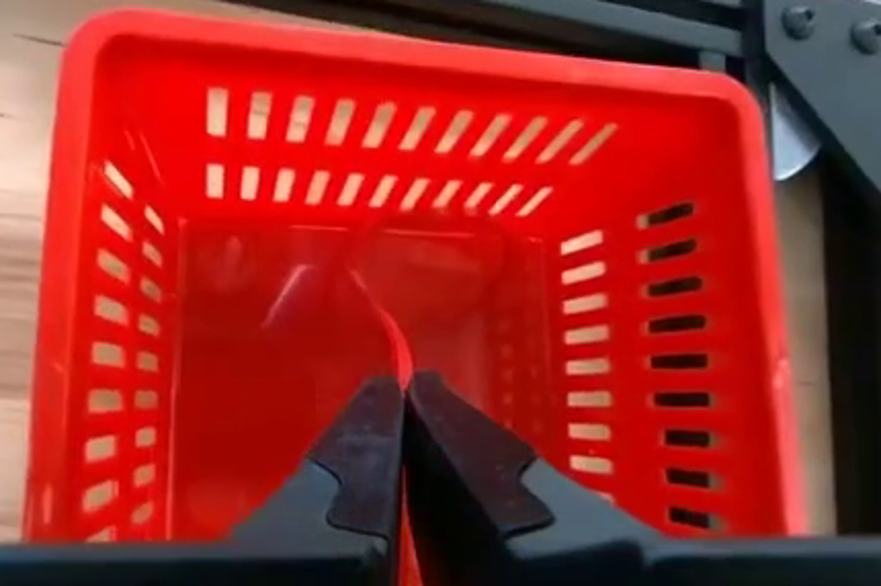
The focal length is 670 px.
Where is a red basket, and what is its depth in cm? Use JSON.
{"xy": [357, 205], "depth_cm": 14.4}
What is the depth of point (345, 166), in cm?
12.9
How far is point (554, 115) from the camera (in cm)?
11.7
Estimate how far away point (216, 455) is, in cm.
14.0
